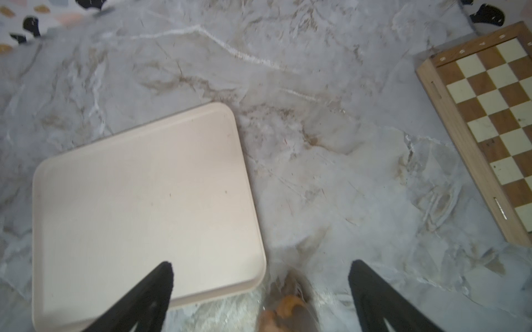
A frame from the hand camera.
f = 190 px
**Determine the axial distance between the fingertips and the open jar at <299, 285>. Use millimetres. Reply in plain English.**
The open jar at <299, 285> lies ahead of the gripper tips, along the gripper axis, by 97 millimetres.

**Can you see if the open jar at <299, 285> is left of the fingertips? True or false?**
false

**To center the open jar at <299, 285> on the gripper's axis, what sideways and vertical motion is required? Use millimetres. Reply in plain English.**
In the tool frame, pointing the fingers straight at the open jar at <299, 285> calls for a shift of 50 millimetres to the right and 164 millimetres down.

